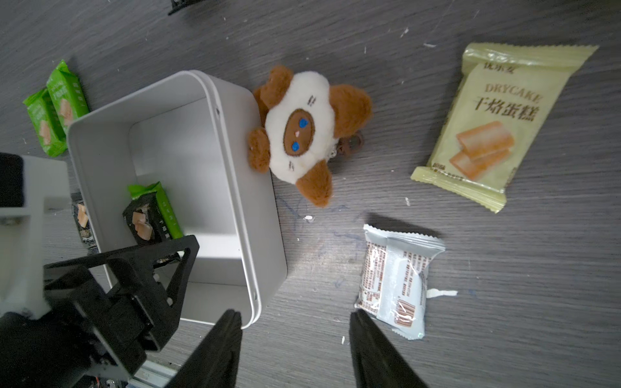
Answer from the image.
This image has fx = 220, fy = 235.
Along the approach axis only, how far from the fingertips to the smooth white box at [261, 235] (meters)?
0.079

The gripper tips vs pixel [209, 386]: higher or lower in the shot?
higher

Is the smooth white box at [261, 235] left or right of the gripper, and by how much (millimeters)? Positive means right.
-33

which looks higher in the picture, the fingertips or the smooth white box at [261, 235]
the smooth white box at [261, 235]

